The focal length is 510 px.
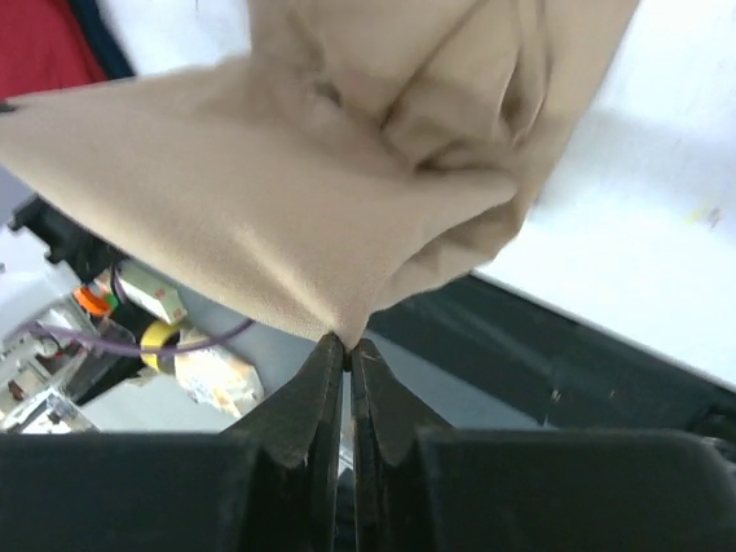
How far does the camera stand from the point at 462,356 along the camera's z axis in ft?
1.445

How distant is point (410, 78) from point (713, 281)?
0.189 m

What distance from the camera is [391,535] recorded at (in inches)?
2.18

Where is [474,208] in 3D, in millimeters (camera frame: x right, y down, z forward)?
(50, -32, 242)

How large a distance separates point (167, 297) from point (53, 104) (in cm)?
55.3

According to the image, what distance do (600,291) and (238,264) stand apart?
23.1cm

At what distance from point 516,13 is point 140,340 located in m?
0.760

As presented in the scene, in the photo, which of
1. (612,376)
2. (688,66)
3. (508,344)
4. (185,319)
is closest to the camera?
(688,66)

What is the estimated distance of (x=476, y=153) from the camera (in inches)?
10.97

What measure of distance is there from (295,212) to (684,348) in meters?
0.251

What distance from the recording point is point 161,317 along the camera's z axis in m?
0.796

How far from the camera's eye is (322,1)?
269 mm

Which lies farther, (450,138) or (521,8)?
(450,138)

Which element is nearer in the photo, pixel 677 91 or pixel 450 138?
pixel 677 91

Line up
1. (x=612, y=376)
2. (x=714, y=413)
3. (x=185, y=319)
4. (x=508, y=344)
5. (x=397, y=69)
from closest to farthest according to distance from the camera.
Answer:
1. (x=397, y=69)
2. (x=714, y=413)
3. (x=612, y=376)
4. (x=508, y=344)
5. (x=185, y=319)

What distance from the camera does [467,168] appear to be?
287 mm

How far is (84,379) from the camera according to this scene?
0.808m

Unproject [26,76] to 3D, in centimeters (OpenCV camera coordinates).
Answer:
(-30.5, -17.8, 44.5)

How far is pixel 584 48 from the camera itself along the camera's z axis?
226 millimetres

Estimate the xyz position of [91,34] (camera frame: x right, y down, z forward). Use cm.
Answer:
(-23.0, -20.1, 41.6)

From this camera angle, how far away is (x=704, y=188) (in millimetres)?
236

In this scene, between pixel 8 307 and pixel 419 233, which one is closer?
pixel 419 233

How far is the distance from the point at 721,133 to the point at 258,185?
0.196 metres
